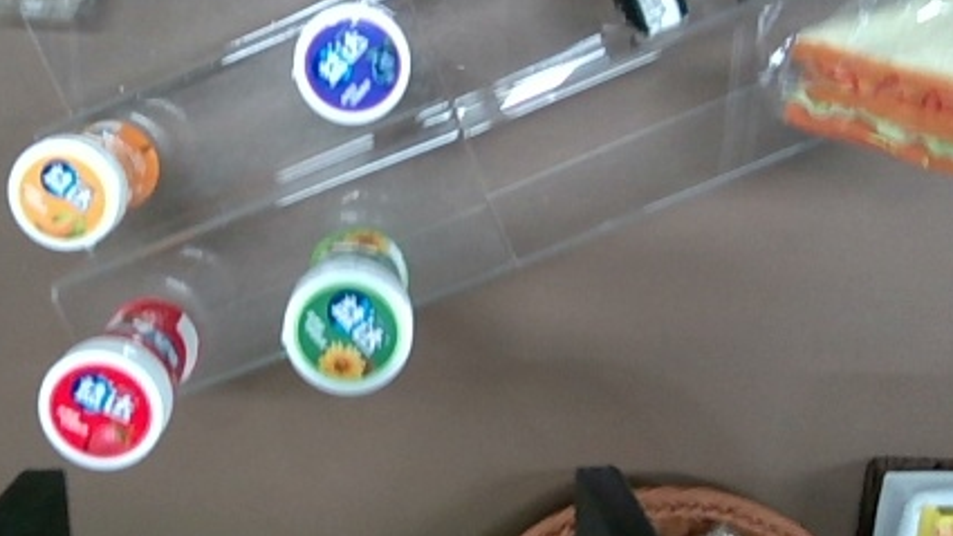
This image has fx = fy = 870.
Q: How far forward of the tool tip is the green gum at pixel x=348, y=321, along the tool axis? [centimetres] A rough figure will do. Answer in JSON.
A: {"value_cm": 21}
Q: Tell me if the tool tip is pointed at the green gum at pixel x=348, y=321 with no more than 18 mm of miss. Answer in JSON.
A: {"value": false}
